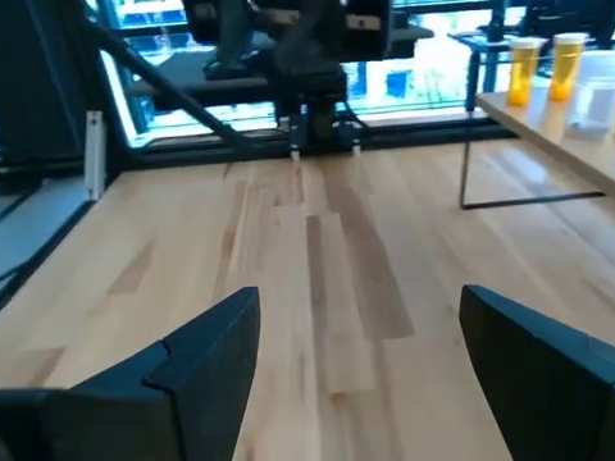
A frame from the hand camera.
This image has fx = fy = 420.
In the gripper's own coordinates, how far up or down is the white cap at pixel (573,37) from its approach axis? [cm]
9.1 centimetres up

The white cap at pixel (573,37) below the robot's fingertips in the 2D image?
No

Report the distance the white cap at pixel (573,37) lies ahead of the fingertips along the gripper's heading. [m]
Approximately 0.341 metres

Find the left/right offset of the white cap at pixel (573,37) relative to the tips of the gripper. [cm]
22.6 centimetres right

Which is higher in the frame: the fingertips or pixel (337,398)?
The fingertips

